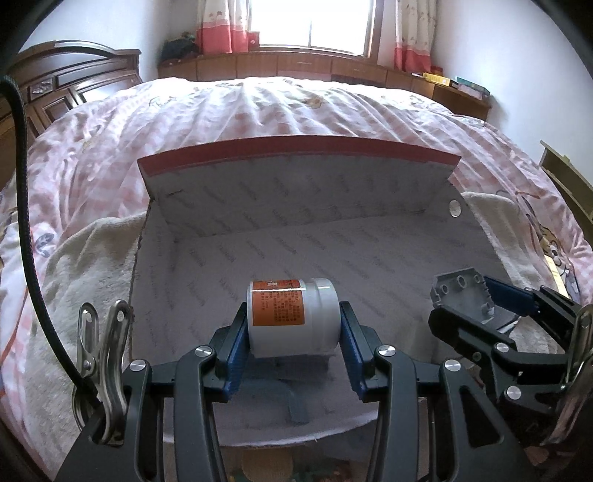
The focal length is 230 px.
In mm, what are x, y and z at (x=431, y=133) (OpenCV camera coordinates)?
(288, -248, 378)

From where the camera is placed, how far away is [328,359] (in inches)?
5.62

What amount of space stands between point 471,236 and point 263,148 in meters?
0.206

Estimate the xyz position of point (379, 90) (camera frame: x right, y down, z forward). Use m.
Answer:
(0.483, -0.928, 1.029)

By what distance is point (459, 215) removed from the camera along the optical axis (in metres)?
0.189

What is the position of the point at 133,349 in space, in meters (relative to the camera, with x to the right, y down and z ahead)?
(-0.087, 0.053, 0.090)

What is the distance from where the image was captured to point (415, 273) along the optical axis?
7.51 inches

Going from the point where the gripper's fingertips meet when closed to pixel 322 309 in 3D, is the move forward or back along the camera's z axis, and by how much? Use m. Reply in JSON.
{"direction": "back", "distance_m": 0.030}

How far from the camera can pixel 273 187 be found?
171 millimetres

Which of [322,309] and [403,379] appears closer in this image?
[403,379]

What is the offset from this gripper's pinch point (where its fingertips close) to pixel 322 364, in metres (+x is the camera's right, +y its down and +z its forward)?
(0.018, 0.043, 0.009)

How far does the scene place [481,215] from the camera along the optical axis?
0.838ft

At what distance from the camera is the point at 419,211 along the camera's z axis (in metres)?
0.236

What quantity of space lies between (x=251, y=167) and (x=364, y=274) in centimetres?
12.4

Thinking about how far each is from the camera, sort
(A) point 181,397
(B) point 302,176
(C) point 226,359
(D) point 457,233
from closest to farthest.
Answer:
(A) point 181,397
(C) point 226,359
(B) point 302,176
(D) point 457,233

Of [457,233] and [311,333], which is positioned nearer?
[311,333]

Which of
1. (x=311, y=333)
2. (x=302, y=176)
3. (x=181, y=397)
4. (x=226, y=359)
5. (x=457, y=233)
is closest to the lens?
(x=181, y=397)

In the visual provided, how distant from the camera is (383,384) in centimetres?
6.3

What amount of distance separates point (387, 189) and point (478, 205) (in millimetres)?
201

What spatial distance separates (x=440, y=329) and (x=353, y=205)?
139mm

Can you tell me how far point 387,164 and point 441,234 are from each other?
11.2cm

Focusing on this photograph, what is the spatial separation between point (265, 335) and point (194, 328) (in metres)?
0.083

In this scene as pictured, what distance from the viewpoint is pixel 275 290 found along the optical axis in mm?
105

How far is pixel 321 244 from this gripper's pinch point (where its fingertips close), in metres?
0.083

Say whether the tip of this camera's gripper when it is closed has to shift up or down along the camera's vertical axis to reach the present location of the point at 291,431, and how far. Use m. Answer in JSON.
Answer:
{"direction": "down", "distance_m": 0.078}

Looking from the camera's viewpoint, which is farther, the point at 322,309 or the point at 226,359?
the point at 322,309

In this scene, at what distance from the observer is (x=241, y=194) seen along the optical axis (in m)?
0.169
